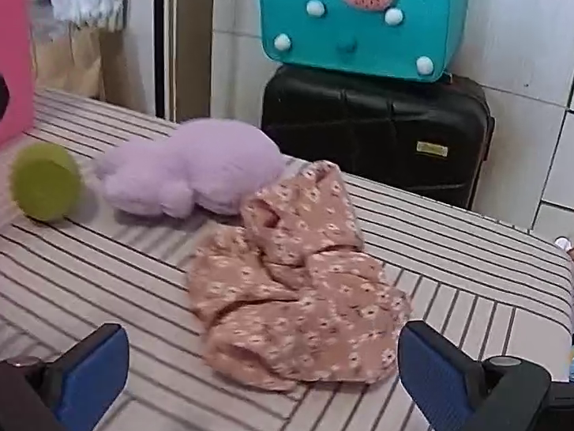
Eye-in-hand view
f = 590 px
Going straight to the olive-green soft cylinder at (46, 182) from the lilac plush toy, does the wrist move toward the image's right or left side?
Left.
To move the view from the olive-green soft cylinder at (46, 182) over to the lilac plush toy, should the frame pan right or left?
Right.
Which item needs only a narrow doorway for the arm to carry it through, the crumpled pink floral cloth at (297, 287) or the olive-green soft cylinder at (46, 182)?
The olive-green soft cylinder.
